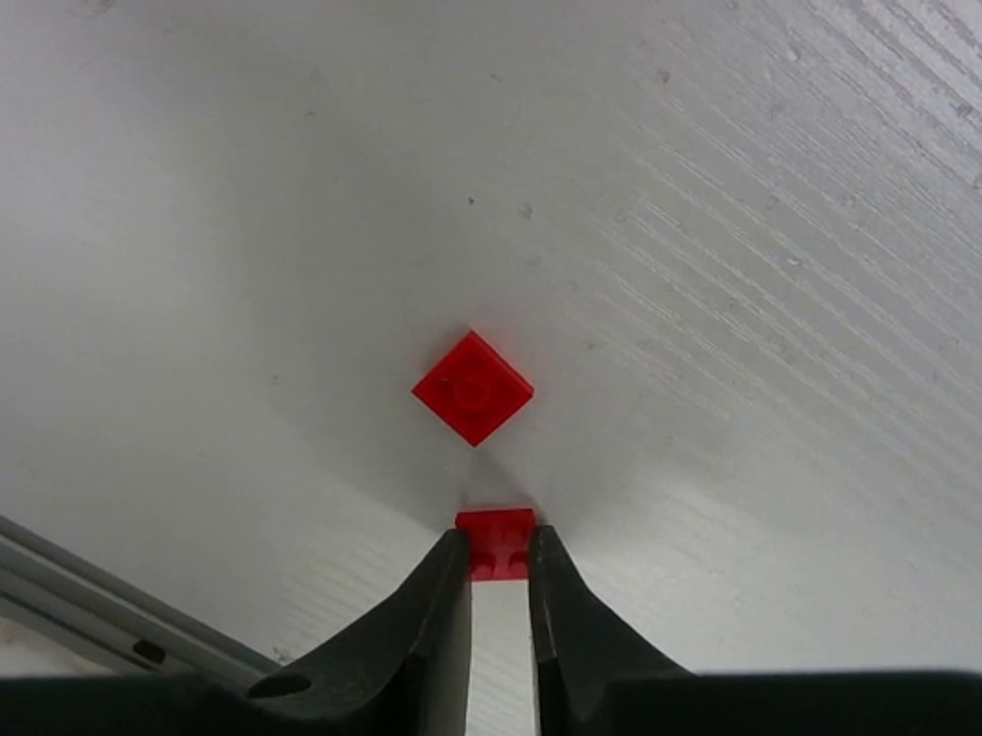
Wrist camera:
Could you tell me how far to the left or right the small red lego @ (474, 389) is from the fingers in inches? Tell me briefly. About 0.2in left.
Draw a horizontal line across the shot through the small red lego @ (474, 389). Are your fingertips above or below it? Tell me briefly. In the shot, the fingertips are below the small red lego @ (474, 389).
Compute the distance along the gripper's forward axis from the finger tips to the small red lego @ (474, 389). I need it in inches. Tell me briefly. 0.5in from the fingertips.
